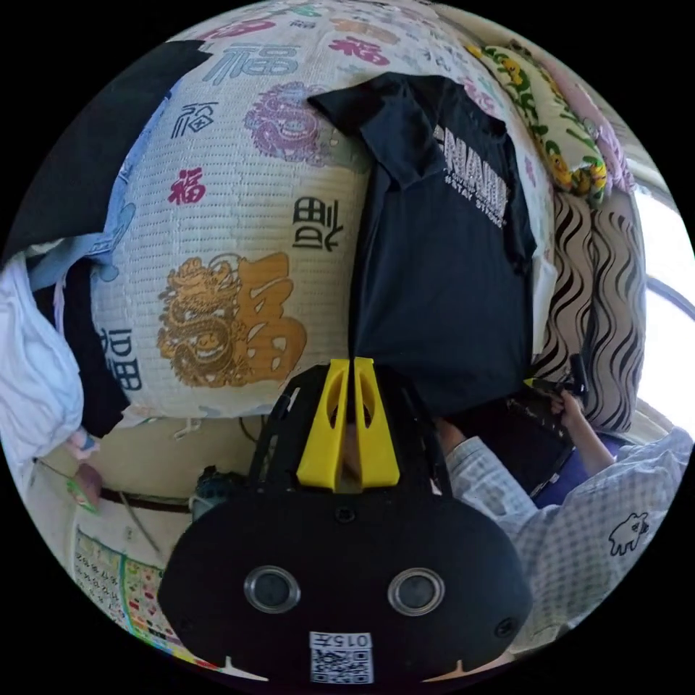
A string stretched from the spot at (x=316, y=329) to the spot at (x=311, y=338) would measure 14 millimeters.
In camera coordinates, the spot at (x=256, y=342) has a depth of 251 millimeters.
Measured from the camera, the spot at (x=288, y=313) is 257 millimeters away.
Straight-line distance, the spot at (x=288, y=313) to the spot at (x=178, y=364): 166 millimeters.
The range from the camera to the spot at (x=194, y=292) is 199 millimeters.
